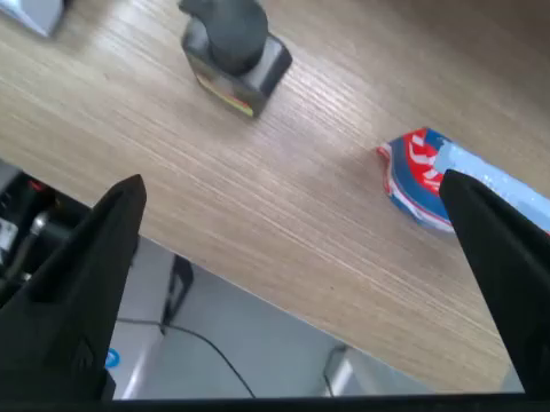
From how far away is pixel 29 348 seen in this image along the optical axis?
0.062 meters

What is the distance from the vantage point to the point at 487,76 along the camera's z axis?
0.338 m

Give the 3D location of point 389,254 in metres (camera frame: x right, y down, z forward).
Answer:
(0.102, 0.044, 0.343)

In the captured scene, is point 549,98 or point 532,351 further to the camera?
point 549,98

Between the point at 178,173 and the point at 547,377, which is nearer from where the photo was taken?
the point at 547,377

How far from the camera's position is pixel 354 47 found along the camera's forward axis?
328mm

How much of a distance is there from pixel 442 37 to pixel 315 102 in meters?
0.127

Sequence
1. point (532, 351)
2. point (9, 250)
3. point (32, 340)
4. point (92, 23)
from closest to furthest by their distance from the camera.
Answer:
point (32, 340), point (532, 351), point (92, 23), point (9, 250)

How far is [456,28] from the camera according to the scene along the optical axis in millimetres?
333

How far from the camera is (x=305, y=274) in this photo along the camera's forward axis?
1.091ft

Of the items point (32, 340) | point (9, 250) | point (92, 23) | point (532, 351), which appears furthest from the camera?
point (9, 250)

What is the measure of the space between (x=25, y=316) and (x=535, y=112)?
410mm

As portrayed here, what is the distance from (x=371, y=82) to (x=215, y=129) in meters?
0.142

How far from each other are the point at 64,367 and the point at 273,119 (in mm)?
279

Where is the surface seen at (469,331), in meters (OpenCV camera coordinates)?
(0.190, 0.123, 0.374)

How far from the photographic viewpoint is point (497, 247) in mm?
96

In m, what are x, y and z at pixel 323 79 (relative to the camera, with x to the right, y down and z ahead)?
(0.042, -0.110, 0.326)

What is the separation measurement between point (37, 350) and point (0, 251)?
44.11 inches

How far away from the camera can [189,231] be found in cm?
31.8

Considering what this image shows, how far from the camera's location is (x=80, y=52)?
302 mm

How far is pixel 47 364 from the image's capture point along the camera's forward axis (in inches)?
2.45

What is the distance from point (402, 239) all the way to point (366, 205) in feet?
0.154

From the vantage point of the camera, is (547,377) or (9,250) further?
(9,250)
